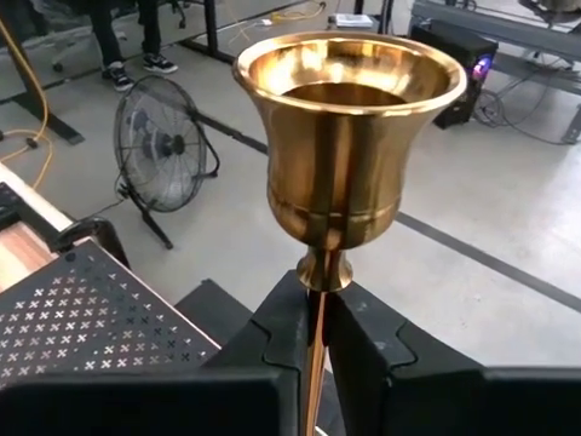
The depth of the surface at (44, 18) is 2.97 m.
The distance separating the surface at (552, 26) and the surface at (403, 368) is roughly 3.06 m.
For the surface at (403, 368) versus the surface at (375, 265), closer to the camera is the surface at (403, 368).
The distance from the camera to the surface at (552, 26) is 2.40 m.
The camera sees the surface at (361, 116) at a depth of 0.06 m.
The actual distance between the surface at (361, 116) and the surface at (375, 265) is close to 1.64 m.
